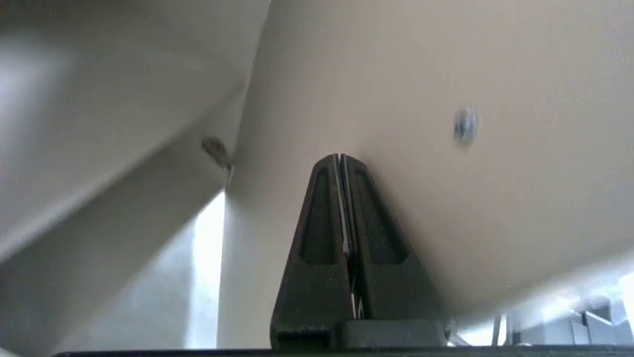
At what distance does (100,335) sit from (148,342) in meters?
0.074

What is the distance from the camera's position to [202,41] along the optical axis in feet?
1.444

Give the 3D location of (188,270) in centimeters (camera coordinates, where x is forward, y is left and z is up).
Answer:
(63.9, 25.1, -17.5)

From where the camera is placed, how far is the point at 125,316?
1.823 feet

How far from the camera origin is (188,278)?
0.631 m

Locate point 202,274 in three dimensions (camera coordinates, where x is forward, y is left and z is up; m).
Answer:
(0.645, 0.226, -0.184)

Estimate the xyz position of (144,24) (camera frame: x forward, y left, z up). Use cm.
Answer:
(42.0, 22.4, 20.6)

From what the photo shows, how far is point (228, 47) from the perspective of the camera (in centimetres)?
43.5

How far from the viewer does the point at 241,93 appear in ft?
1.542

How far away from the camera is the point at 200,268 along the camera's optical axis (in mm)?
649

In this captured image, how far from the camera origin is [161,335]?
56.4 centimetres

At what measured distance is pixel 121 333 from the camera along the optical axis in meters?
0.541

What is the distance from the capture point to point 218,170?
1.917ft
